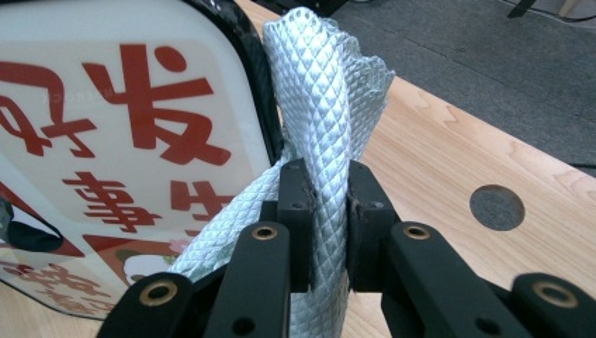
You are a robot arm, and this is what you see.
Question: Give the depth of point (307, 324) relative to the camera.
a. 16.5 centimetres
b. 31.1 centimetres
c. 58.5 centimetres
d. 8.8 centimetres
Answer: d

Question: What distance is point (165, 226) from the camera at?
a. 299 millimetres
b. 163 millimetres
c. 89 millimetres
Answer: b

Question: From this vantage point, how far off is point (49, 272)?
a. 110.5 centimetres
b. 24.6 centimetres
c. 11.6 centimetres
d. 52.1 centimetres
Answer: b

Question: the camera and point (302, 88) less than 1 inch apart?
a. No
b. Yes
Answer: a

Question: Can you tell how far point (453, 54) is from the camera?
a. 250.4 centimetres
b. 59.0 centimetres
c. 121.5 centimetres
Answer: c

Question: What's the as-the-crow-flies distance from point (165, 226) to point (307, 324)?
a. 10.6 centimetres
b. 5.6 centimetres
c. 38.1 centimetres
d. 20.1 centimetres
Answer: a

